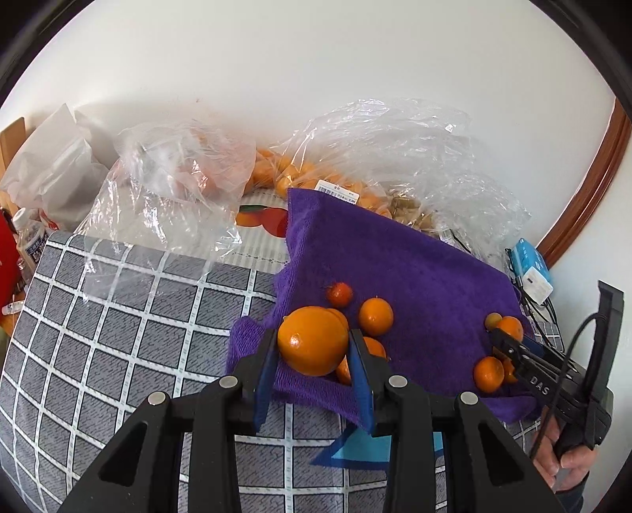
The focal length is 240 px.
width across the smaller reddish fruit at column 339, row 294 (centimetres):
2
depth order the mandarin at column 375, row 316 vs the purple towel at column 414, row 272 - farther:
purple towel
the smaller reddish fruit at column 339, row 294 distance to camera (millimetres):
209
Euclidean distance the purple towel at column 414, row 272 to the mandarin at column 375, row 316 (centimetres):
12
